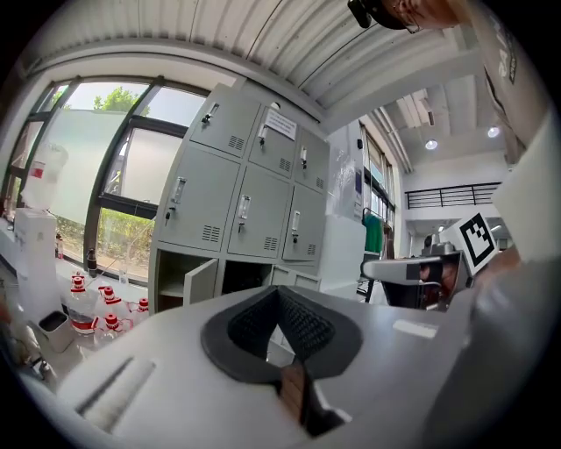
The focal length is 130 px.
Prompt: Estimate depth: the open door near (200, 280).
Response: 34.8 cm

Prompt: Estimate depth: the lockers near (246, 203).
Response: 61.0 cm

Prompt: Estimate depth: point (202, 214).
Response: 51.2 cm

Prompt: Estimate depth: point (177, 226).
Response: 45.8 cm

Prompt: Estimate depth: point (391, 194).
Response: 455.1 cm

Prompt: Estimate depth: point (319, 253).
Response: 85.4 cm

